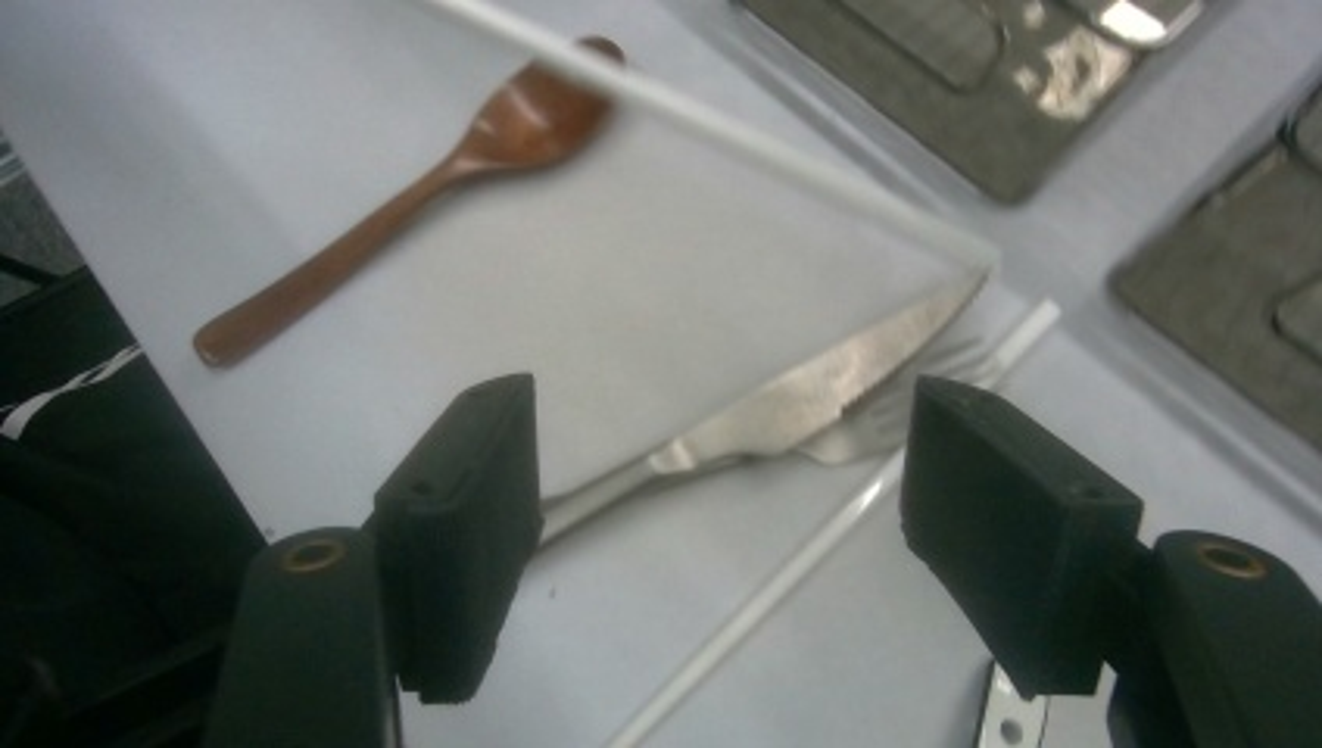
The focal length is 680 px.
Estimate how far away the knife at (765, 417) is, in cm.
20.9
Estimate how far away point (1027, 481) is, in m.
0.073
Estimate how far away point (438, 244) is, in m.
0.246
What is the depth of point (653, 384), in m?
0.227
